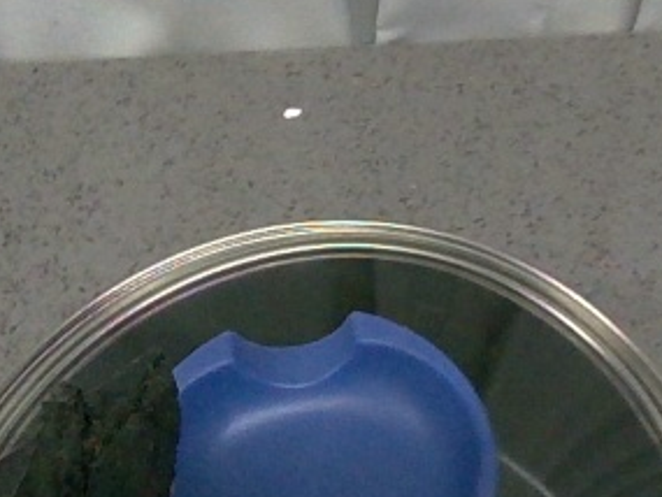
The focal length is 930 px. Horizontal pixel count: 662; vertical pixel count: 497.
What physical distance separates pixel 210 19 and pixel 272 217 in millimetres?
108

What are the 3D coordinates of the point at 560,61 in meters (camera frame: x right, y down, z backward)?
(0.107, -0.087, -0.420)

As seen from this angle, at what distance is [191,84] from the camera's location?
1.380ft

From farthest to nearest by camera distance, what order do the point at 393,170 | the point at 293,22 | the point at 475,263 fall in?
the point at 293,22 → the point at 393,170 → the point at 475,263

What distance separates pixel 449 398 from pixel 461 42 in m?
0.30

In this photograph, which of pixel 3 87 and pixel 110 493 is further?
pixel 3 87

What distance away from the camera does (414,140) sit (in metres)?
0.39

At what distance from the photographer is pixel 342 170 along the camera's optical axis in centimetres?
38.2

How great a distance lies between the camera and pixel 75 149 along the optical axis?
1.306 feet

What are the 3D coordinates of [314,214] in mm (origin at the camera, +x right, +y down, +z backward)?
(-5, -13, -369)

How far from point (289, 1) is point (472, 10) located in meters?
0.08

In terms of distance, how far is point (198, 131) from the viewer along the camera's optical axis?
1.317 ft

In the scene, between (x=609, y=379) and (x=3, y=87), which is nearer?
(x=609, y=379)

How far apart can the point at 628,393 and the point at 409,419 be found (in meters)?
0.07

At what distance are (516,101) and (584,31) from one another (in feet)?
0.22

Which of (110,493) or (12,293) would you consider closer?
(110,493)

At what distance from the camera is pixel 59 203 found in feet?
1.25

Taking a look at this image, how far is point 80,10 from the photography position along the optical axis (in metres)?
0.42

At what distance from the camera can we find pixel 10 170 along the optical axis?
39.3 cm

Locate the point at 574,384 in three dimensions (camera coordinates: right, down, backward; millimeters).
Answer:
(59, 33, -219)

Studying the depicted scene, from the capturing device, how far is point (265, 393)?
167 mm

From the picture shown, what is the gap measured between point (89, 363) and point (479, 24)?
27.0 centimetres

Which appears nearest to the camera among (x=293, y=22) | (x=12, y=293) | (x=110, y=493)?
(x=110, y=493)
